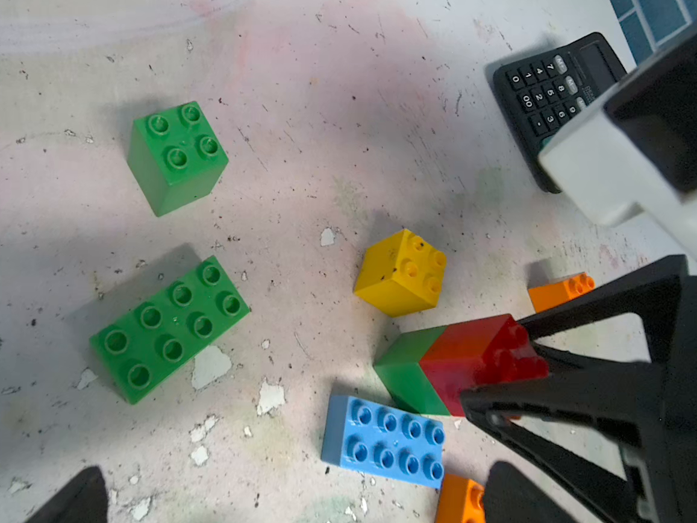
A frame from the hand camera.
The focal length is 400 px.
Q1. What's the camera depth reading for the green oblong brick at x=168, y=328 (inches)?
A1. I'd estimate 7 inches.

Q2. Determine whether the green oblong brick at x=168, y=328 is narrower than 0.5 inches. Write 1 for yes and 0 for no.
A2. 0

